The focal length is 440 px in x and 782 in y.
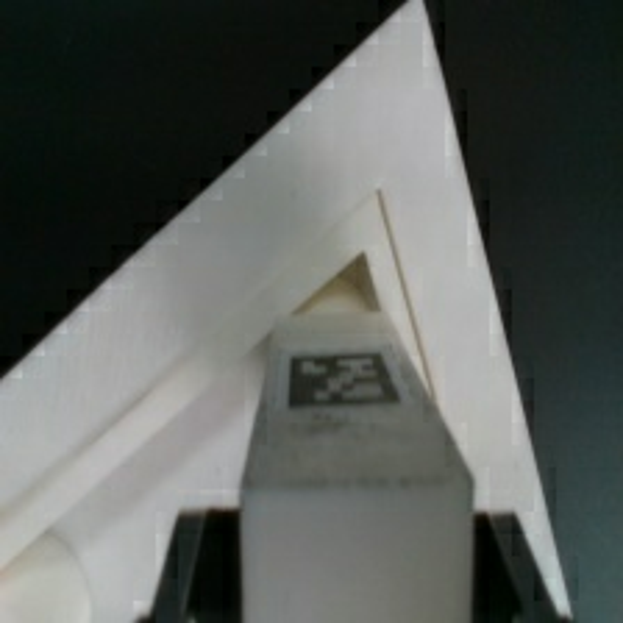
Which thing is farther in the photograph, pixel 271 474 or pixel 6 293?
pixel 6 293

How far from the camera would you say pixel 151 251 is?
11.5 centimetres

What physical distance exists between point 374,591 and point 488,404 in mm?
71

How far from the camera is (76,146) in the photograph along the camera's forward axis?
0.139 metres

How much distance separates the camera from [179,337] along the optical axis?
0.118 metres

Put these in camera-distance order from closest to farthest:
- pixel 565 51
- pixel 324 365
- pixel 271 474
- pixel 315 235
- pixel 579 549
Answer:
pixel 271 474 < pixel 324 365 < pixel 315 235 < pixel 565 51 < pixel 579 549

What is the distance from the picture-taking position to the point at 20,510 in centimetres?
12.4

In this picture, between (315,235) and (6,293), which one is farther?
(6,293)

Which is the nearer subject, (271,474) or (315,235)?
(271,474)

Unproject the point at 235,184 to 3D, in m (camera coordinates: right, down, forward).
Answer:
(-0.021, -0.018, 0.113)

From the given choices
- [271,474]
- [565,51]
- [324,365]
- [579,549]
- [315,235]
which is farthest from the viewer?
[579,549]

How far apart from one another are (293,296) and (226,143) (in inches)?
1.65

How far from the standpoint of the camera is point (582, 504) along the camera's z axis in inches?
6.13

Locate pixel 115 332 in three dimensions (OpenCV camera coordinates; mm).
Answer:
(-53, 4, 117)

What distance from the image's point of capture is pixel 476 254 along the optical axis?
11.4cm

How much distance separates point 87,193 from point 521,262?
0.462 feet

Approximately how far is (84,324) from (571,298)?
0.149 meters

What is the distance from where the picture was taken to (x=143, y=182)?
0.461 feet

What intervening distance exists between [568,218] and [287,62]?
0.095 meters

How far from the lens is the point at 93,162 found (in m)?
0.140

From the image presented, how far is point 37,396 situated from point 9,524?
0.080 feet

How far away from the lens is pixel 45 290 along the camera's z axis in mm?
145

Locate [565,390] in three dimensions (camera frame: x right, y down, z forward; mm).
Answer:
(85, 16, 150)
